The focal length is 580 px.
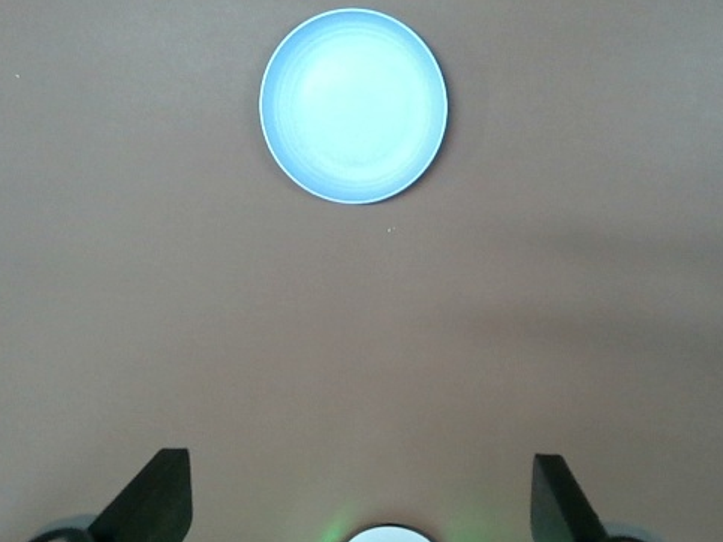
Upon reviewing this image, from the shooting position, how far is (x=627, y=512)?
2.325ft

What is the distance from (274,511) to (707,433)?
1.817ft

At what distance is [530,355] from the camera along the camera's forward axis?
67.7 centimetres

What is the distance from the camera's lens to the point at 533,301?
66.1 centimetres

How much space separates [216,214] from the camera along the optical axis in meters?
0.69

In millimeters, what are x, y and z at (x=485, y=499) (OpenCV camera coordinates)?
(159, 291, 729)

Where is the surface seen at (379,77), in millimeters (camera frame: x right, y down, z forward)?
(20, -208, 619)

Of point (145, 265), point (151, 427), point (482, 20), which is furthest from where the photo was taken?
point (151, 427)

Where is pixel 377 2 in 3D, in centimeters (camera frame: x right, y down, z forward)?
(1.8, -28.3, 60.6)

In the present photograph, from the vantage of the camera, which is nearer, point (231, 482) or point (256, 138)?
point (256, 138)

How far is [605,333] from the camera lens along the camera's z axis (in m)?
0.66

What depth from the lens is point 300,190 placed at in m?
0.67

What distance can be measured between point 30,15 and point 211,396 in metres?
0.48

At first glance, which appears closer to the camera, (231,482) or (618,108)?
(618,108)

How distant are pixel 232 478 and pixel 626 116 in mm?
650

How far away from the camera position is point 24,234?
724mm

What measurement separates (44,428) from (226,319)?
0.30 meters

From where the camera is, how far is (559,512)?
4.77 inches

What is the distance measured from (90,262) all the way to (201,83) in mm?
258

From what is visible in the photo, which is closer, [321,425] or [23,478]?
[321,425]

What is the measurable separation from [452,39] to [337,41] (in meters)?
0.12

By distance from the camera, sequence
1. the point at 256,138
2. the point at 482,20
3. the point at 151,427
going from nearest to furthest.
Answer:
the point at 482,20 < the point at 256,138 < the point at 151,427

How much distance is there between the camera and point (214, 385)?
2.426 feet
